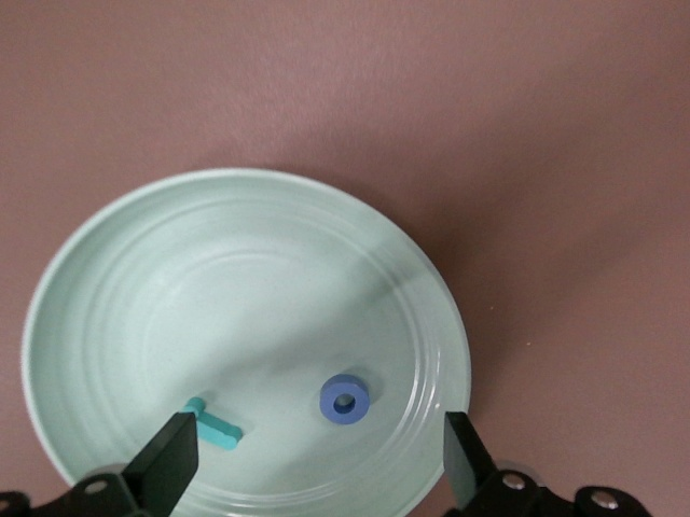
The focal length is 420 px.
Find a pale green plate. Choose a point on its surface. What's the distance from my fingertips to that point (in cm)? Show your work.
Where the fingertips would meet: at (322, 421), depth ≈ 16.4 cm
Pale green plate: at (130, 280), depth ≈ 19.0 cm
Ahead = object depth − fingertip depth = 19.0 − 16.4 = 2.6 cm
Right of the fingertips ≈ -8.9 cm
Down from the fingertips ≈ -5.4 cm
Straight-line distance = √(ahead² + right² + down²) = √(2.6² + (-8.9)² + (-5.4)²) = 10.7 cm
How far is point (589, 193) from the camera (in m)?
0.194
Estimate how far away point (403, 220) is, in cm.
19.5
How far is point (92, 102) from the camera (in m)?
0.178
